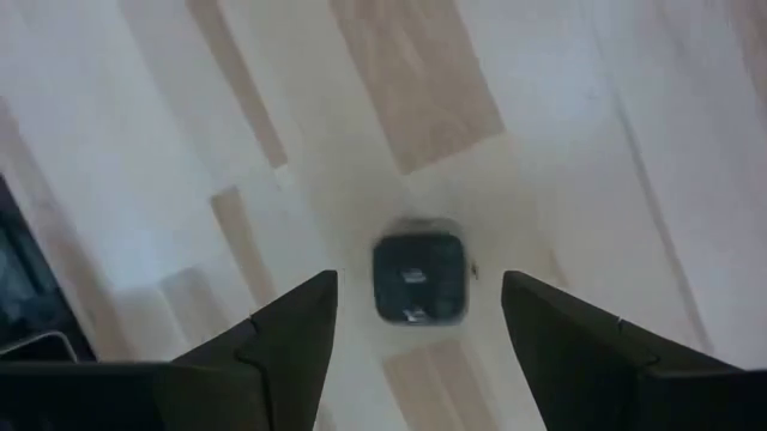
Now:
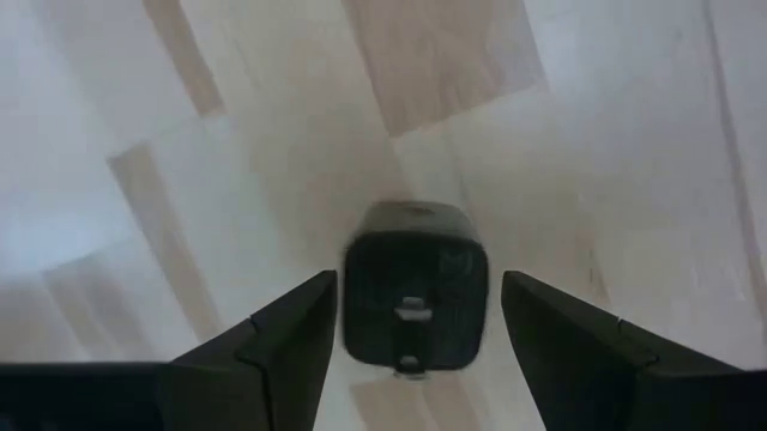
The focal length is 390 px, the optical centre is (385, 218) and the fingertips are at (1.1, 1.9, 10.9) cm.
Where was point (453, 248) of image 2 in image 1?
[439, 242]
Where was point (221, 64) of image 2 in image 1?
[286, 131]
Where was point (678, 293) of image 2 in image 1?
[619, 277]
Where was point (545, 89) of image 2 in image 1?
[507, 137]
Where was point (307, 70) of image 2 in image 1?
[343, 133]
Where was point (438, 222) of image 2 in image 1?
[431, 227]
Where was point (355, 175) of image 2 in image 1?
[377, 201]
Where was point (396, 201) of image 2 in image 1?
[407, 218]
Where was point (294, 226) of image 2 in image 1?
[334, 237]
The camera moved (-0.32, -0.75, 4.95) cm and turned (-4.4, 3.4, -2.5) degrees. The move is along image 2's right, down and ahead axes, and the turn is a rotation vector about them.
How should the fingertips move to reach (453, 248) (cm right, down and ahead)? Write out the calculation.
In image 1: (439, 242)
Lens distortion: small
Corrected for the turn = (439, 242) rotated by (4.4, -3.4, 2.5) degrees = (415, 214)
Shift in x = 415 − 453 = -38 px
Pixels from centre = 415 − 385 = 30 px
Depth = (focal length × move right − pixels from centre × move ahead) / shift = (390 × (-0.32) − 30 × 4.95) / (-38) = (-124.8 − 148.5) / (-38) = -273.3 / (-38) = 7.2 cm
Right of the camera = (x − centre x) × depth / focal length = (453 − 385) × 7.2 / 390 = 1.3 cm
Down from the camera = (y − centre y) × depth / focal length = (248 − 218) × 7.2 / 390 = 0.6 cm
From the fingertips = (right, down, depth) − fingertips = (1.3, 0.6, 7.2) − (1.1, 1.9, 10.9) = (0.2, -1.3, -3.7) cm
Between the fingers? no
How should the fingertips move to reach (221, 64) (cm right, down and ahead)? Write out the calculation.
In image 1: (286, 131)
Lens distortion: small
Corrected for the turn = (286, 131) rotated by (4.4, -3.4, 2.5) degrees = (263, 92)
Shift in x = 263 − 221 = 42 px
Pixels from centre = 263 − 385 = -122 px
Depth = (focal length × move right − pixels from centre × move ahead) / shift = (390 × (-0.32) − (-122) × 4.95) / 42 = (-124.8 − (-603.9)) / 42 = 479.1 / 42 = 11.4 cm
Right of the camera = (x − centre x) × depth / focal length = (221 − 385) × 11.4 / 390 = -4.8 cm
Down from the camera = (y − centre y) × depth / focal length = (64 − 218) × 11.4 / 390 = -4.5 cm
From the fingertips = (right, down, depth) − fingertips = (-4.8, -4.5, 11.4) − (1.1, 1.9, 10.9) = (-5.9, -6.4, 0.5) cm
Between the fingers? no
